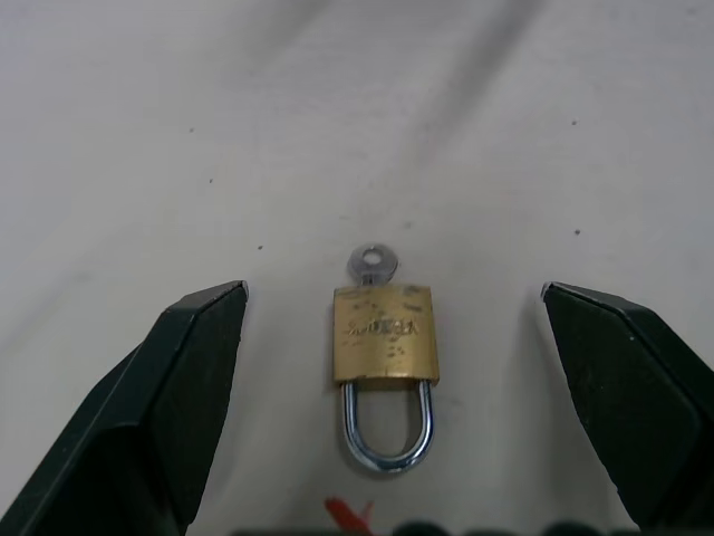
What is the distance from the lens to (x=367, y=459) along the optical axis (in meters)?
0.087

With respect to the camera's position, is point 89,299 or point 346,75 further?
point 346,75

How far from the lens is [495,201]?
0.118 m

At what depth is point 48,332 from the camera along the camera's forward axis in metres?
0.101

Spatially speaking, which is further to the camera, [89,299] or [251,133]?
[251,133]

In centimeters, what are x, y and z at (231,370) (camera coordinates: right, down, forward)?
(-2.6, 2.1, 9.2)

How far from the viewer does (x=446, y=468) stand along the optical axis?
0.086m

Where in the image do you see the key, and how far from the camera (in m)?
(374, 265), 0.108 m

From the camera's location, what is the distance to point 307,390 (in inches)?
3.70

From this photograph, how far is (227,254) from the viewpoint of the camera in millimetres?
111

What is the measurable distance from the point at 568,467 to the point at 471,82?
0.114m

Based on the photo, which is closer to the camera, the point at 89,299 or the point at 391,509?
the point at 391,509

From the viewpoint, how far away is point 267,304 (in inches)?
4.09

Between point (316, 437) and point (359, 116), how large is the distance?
93mm

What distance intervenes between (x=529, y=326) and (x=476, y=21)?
118 millimetres

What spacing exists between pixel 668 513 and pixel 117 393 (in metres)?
0.081

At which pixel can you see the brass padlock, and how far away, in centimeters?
(385, 336), 9.1 centimeters

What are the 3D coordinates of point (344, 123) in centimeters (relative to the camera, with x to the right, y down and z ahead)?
(-0.4, -4.4, 13.3)

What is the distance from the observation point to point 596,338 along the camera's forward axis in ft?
0.266
